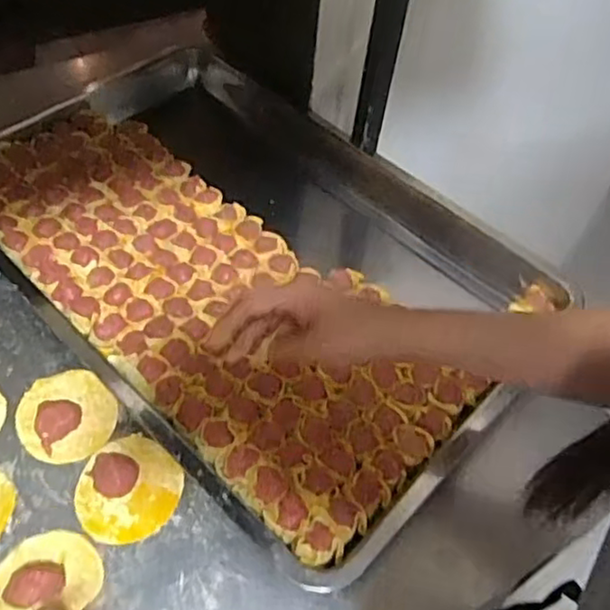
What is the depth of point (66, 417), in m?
0.559
